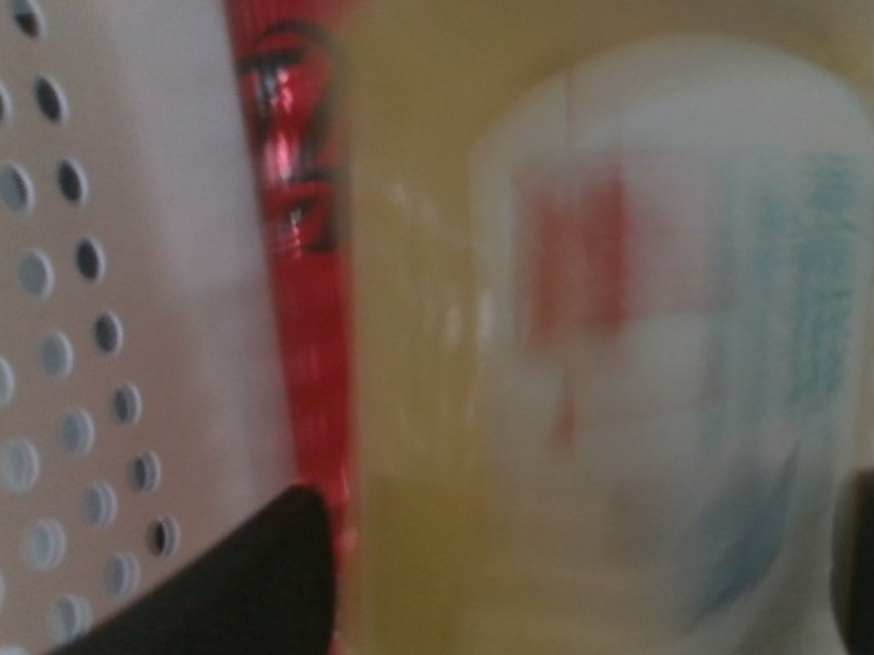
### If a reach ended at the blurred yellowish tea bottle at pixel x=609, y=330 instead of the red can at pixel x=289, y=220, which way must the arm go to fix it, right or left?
left

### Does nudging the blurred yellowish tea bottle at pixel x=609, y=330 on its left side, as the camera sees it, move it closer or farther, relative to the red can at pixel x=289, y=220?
farther

